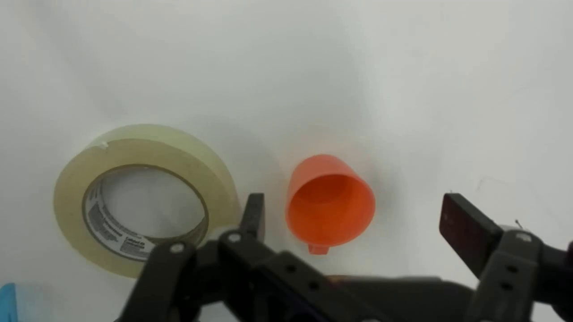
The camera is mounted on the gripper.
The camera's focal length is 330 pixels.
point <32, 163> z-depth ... 0.227 m
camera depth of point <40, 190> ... 0.236 m
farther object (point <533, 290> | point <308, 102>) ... point <308, 102>
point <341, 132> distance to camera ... 0.236 m
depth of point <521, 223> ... 0.290 m
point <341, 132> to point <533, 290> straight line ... 0.163 m
